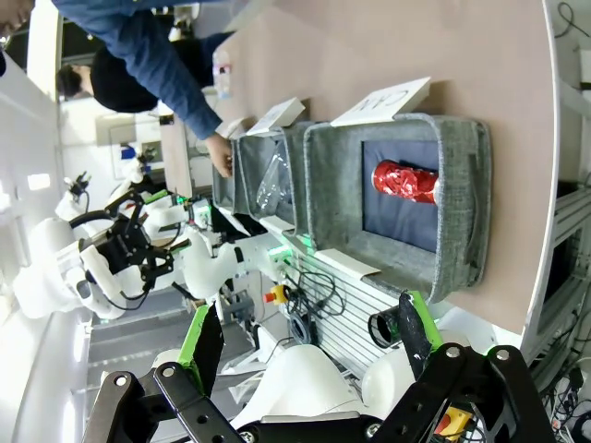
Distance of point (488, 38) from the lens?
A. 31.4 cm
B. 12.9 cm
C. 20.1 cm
A
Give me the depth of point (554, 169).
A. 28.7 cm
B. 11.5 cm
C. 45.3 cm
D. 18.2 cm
A
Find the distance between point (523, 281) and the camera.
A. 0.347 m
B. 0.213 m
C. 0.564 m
A
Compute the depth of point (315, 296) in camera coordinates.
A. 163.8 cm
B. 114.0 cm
B
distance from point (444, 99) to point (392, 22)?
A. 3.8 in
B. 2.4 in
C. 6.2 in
C
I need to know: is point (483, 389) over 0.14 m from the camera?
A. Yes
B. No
B
